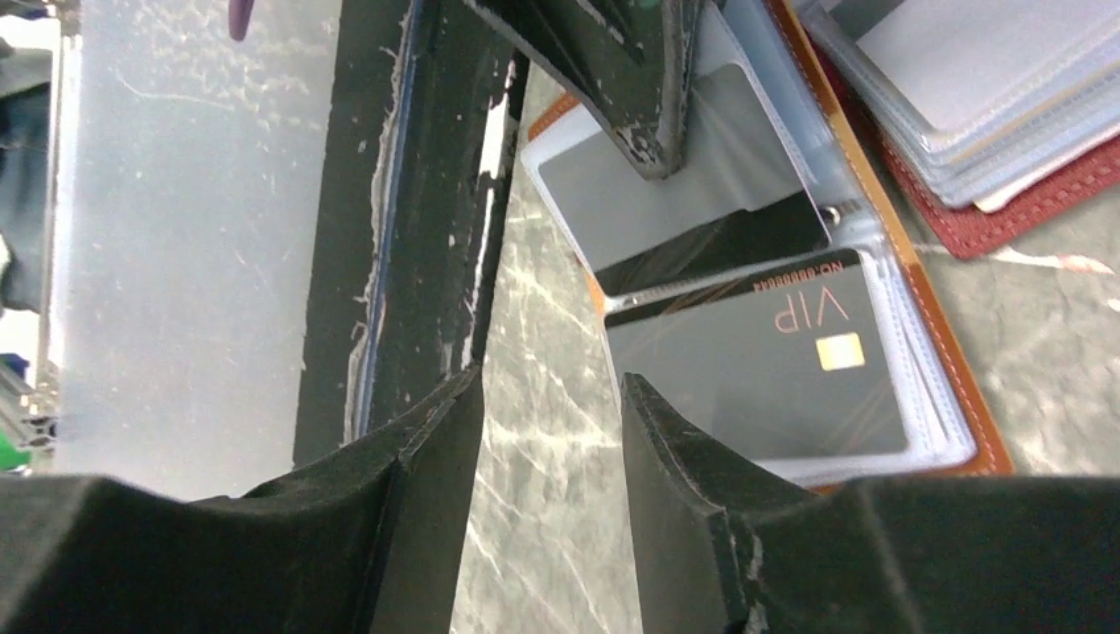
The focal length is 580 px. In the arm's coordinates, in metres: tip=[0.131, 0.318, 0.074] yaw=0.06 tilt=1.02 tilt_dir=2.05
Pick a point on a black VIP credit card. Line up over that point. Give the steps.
Black VIP credit card: at (756, 349)
Spot straight below the gripper: (654, 370)
Offset right in the image: about 0.041 m
Offset up in the image: about 0.010 m
Image right, in the arm's axes = (cos(yaw), sin(yaw)) = (cos(0.06), sin(0.06)) = (0.998, 0.060)
Image up, in the arm's axes = (-sin(yaw), cos(yaw)) = (-0.060, 0.998)
Move = offset right * image right + offset up * image up = 0.041 * (0.998, 0.060) + 0.010 * (-0.060, 0.998) = (0.040, 0.012) m
New position = tip + move = (0.131, 0.318) + (0.040, 0.012) = (0.171, 0.330) m
Length of the move = sqrt(0.040^2 + 0.012^2) = 0.042 m
Lined up to begin with (within 0.02 m)? 0.042 >= 0.02, so no
